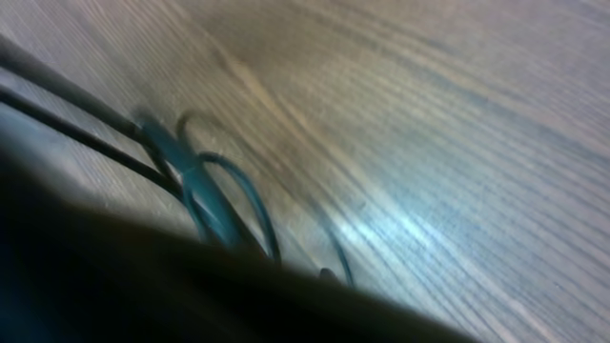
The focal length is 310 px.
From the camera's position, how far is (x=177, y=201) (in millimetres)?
243

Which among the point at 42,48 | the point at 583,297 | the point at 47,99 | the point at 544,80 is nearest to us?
the point at 583,297

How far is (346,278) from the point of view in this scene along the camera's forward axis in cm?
20.8

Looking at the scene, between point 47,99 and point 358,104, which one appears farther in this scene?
point 47,99

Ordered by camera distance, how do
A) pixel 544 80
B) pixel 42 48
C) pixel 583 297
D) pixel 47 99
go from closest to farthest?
pixel 583 297 < pixel 544 80 < pixel 47 99 < pixel 42 48

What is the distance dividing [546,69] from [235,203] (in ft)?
0.83

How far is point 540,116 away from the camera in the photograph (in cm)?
21.9

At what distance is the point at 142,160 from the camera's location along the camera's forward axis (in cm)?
25.8

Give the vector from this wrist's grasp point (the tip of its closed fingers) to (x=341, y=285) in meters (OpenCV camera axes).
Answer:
(0.027, 0.043, 0.113)

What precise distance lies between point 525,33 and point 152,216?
0.33 meters

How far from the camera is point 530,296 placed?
7.44 inches

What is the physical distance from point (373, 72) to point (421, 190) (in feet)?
0.33

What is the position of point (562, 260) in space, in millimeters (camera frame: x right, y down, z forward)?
(163, 57, 192)

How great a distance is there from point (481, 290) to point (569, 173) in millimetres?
99

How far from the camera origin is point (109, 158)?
0.26 m

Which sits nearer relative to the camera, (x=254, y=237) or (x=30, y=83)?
(x=254, y=237)

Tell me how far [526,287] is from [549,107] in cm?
12.8

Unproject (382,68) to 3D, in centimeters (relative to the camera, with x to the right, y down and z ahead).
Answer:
(6.5, -8.2, 24.9)

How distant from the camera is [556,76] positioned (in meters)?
0.23

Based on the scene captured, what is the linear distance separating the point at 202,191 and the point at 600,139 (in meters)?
0.28

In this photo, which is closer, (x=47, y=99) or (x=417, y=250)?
(x=417, y=250)

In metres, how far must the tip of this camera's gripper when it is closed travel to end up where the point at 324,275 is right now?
0.12

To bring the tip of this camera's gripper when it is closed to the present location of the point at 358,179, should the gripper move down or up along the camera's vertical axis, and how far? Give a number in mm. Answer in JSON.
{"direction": "up", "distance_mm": 28}

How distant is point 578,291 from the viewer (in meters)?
0.19

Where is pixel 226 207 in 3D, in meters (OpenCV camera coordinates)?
(-0.058, 0.028, 0.235)

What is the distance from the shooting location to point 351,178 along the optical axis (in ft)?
0.74

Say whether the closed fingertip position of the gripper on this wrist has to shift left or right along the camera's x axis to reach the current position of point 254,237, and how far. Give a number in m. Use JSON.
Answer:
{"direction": "left", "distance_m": 0.035}
